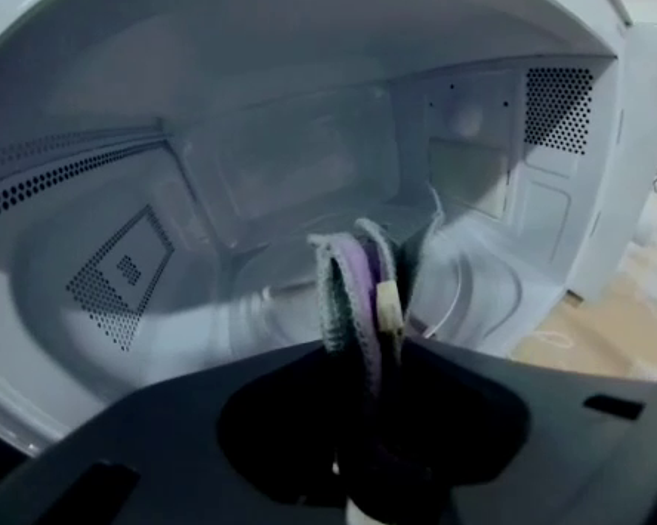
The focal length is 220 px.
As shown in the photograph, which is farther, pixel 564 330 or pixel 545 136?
pixel 564 330

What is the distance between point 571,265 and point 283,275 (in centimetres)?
27.8

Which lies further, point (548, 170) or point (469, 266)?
point (469, 266)

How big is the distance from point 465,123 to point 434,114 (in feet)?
0.151

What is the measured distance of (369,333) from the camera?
3.71 inches

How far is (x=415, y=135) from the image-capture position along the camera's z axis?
23.7 centimetres

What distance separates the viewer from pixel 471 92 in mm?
133

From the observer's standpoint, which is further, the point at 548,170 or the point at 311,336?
the point at 311,336

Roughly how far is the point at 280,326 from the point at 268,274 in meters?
0.079

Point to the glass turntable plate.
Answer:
(475, 290)

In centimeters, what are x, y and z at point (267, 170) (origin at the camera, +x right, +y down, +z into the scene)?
(-8.3, -11.7, 27.4)

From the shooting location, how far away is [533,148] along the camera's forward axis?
0.108 m

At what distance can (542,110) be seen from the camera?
0.088 m

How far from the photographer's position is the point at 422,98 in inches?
7.59

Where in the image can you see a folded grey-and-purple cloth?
[339, 284]

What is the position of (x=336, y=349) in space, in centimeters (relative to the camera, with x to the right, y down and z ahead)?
(0.3, 3.9, 9.9)

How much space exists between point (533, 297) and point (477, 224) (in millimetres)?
96

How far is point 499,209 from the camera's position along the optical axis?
16.6cm

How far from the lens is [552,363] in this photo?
0.139 meters
